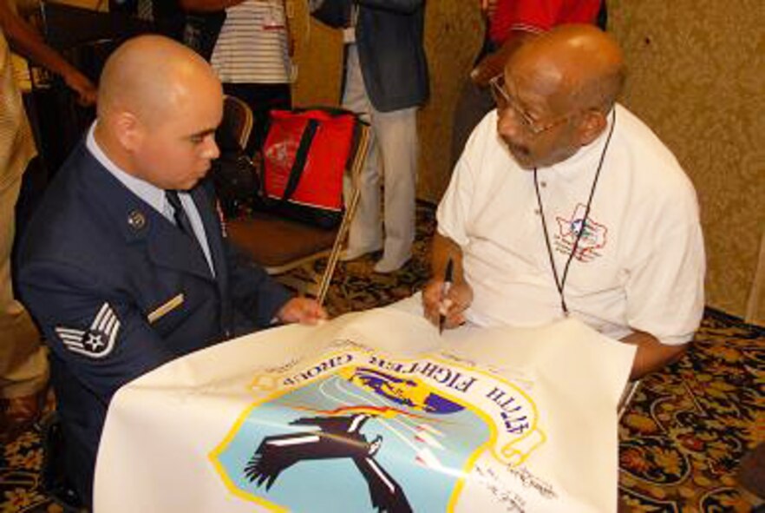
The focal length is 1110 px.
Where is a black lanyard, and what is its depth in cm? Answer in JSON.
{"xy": [581, 229], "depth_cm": 204.7}
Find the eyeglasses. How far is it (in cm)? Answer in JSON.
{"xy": [517, 109], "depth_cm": 199.7}
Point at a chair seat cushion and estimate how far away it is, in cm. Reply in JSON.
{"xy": [278, 239], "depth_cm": 293.7}
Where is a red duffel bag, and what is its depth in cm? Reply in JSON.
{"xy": [308, 163], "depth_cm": 295.4}
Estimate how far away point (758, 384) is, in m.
3.173
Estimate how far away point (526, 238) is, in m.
2.118
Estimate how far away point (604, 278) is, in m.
2.039
